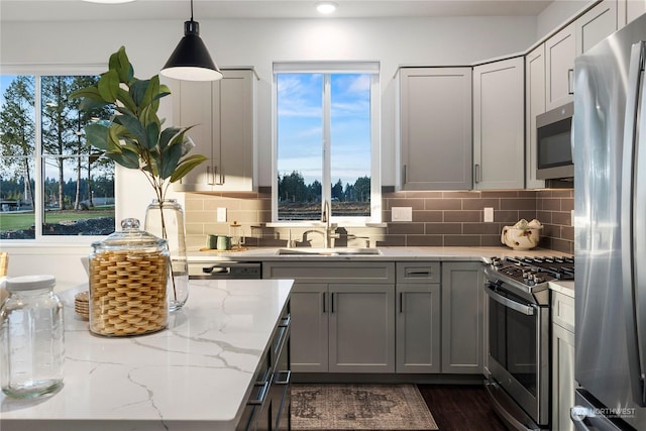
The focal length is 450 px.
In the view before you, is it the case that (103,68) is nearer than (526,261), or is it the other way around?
(526,261)

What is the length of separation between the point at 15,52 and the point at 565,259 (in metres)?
4.64

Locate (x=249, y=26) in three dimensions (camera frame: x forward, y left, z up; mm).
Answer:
(3842, 623, 1608)

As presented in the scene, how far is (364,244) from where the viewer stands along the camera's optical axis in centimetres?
382

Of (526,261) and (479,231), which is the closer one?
(526,261)

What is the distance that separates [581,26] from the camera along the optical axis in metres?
2.51

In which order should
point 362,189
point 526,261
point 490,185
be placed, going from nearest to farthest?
point 526,261, point 490,185, point 362,189

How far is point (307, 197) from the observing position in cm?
398

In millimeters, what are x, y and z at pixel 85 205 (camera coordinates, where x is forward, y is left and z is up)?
(4078, 2150, 91)

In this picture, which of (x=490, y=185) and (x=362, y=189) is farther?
(x=362, y=189)

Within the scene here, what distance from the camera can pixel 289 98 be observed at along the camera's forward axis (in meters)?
3.97

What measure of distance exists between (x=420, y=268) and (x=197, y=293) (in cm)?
181

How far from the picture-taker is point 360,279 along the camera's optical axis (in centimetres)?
320

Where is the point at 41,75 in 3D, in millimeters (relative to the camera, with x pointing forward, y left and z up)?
(3990, 2488, 1242)

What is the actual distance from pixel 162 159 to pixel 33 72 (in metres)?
3.47

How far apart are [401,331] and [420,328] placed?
0.14m

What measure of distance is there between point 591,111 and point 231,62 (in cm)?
302

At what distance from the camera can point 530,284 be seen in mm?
2291

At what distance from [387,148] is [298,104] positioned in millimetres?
877

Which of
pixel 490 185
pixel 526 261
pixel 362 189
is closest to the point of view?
pixel 526 261

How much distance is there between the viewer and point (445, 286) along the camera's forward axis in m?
3.18

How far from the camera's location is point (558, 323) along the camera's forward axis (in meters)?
2.15

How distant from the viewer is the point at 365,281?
10.5 feet
